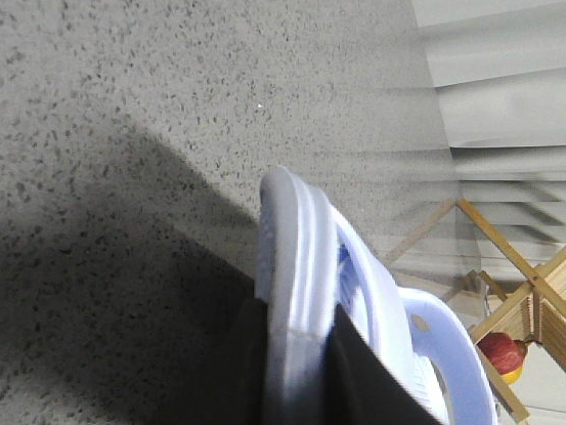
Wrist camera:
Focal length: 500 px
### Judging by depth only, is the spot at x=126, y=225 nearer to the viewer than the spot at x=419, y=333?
Yes.

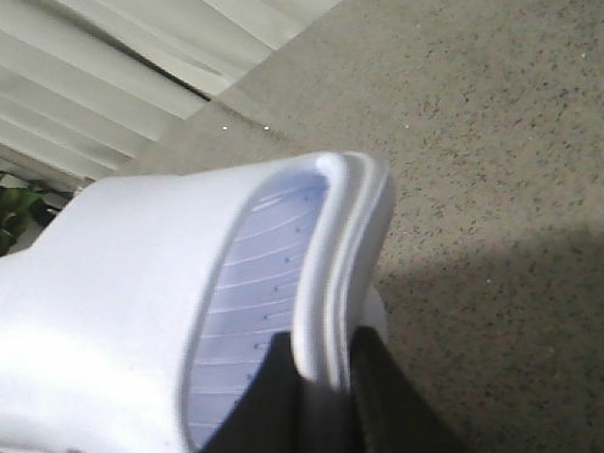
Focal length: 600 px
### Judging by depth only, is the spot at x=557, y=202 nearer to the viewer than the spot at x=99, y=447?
No.

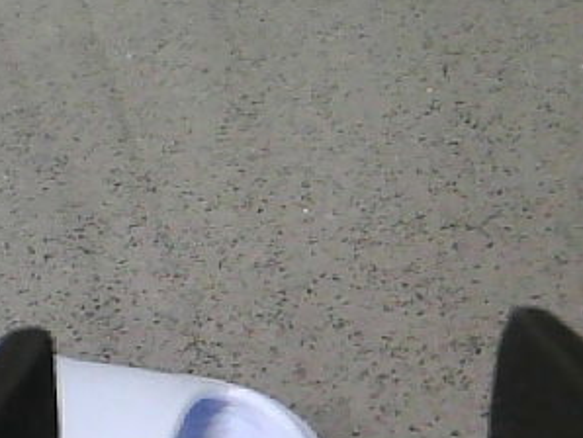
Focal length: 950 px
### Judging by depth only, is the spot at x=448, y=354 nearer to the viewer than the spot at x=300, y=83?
Yes.

